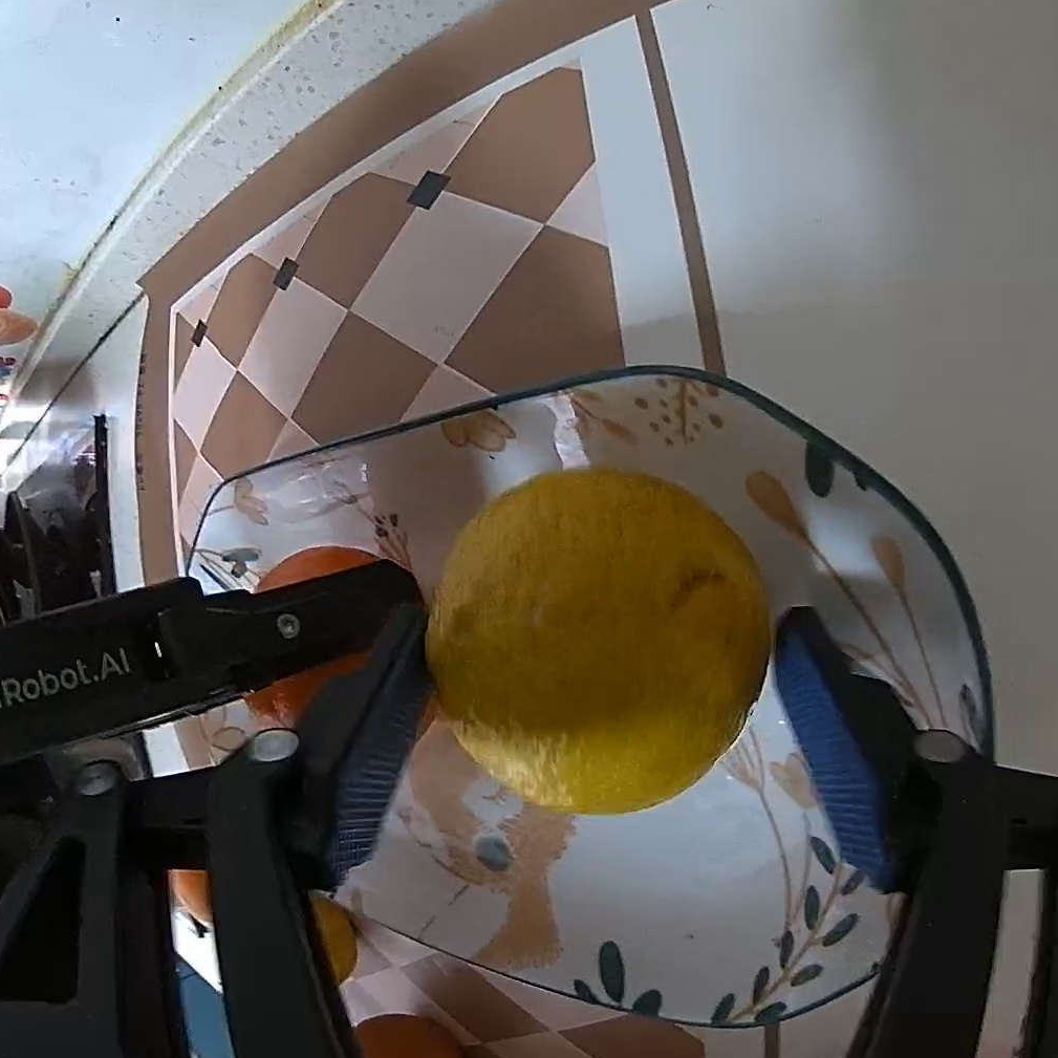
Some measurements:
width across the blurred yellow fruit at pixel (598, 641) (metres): 0.054
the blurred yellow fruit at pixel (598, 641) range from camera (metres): 0.090
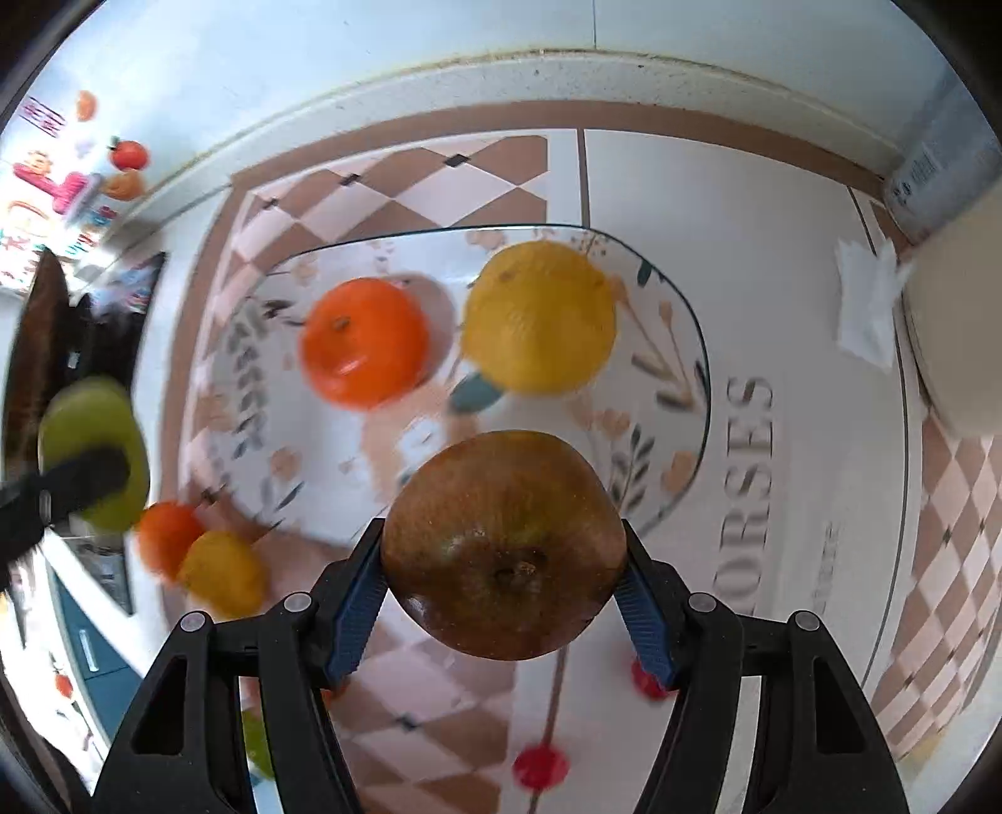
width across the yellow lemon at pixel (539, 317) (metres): 0.058
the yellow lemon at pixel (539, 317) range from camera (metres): 0.129
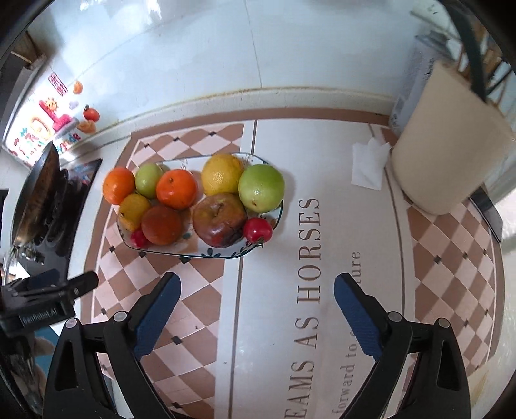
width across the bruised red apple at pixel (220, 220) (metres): 0.064
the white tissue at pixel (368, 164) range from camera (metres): 0.265
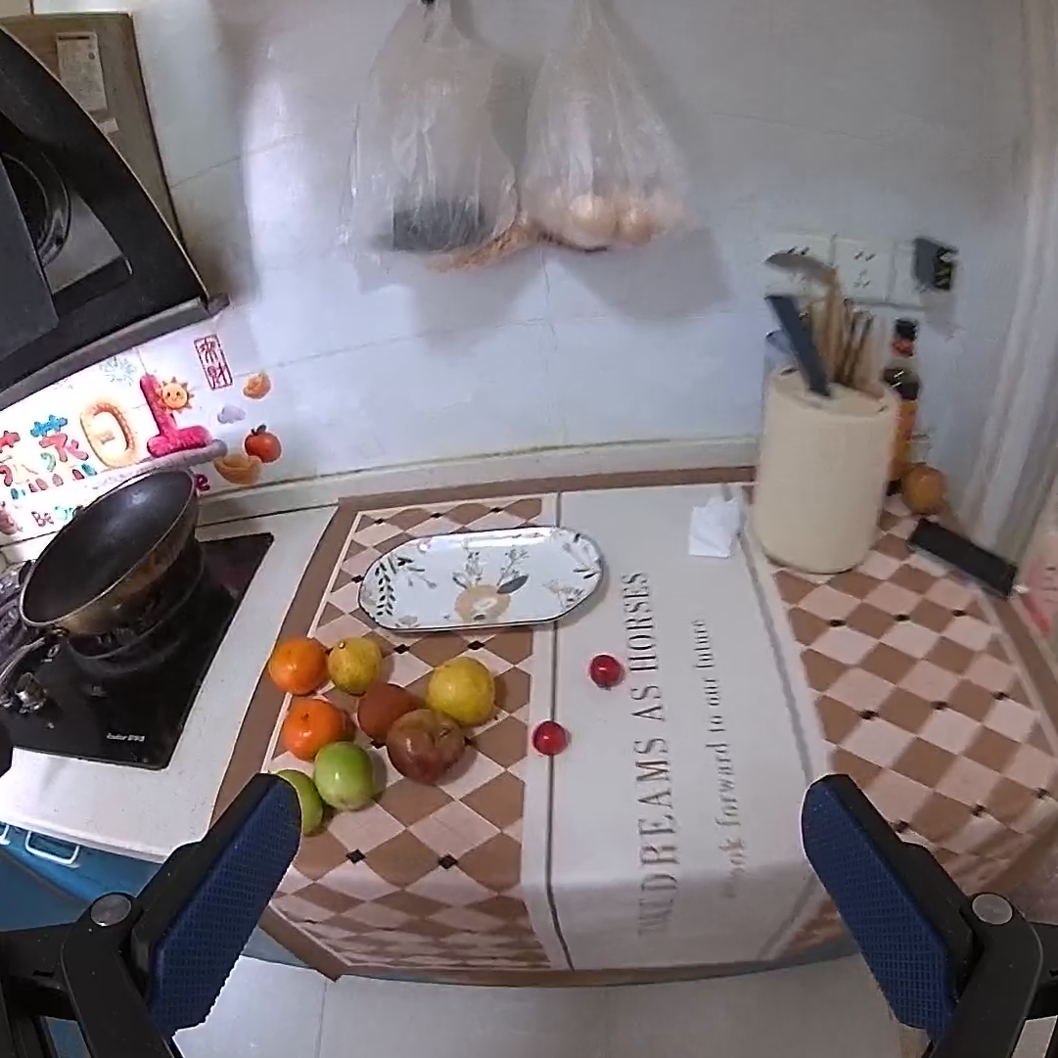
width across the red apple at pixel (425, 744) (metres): 0.063
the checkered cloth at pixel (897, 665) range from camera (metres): 0.553
